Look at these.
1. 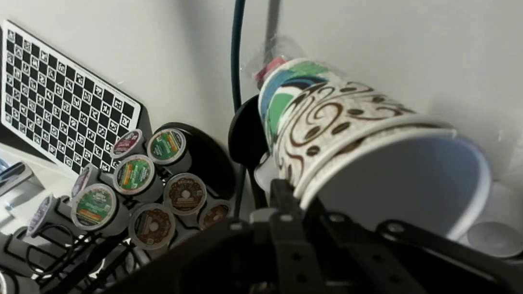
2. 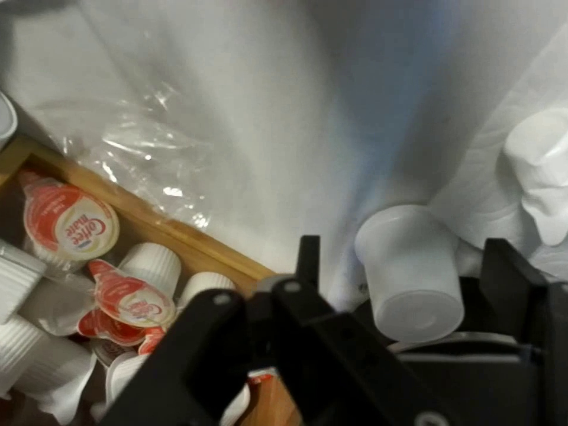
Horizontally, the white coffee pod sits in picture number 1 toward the left.
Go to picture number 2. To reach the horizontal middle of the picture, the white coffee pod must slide left.
